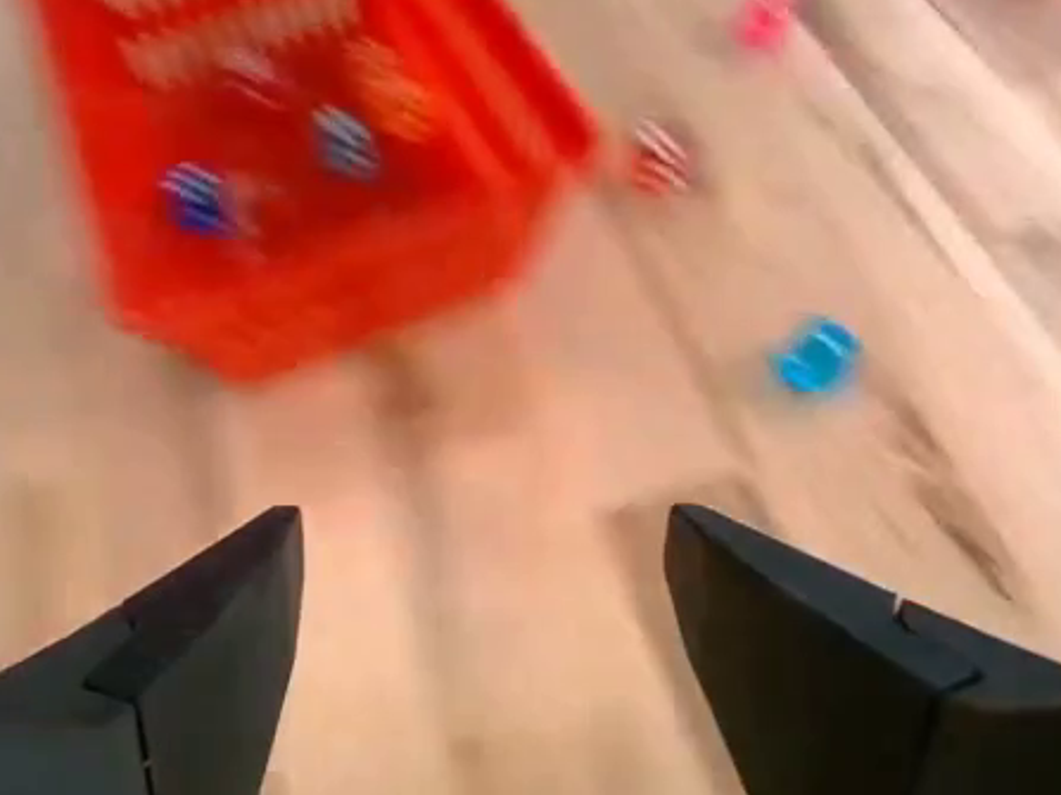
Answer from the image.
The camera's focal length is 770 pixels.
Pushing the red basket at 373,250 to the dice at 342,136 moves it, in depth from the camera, farther
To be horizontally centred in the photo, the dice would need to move right.
